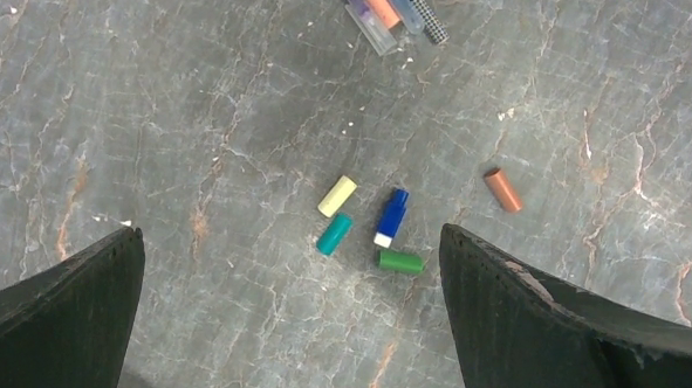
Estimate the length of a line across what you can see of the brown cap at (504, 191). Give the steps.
Actual size ≈ 3.3 cm
Opposite edges: (490, 171), (517, 211)
Size in the image = sqrt((517 - 490)^2 + (211 - 171)^2) = 48 px
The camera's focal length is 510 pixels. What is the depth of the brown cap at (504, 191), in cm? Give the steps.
Depth = focal length * actual size / size in the image = 510 * 3.3 / 48 = 35.1 cm
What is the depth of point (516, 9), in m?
0.346
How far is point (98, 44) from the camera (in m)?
0.380
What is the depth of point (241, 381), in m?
0.383
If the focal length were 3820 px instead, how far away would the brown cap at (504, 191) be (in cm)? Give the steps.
Depth = focal length * actual size / size in the image = 3820 * 3.3 / 48 = 262.6 cm
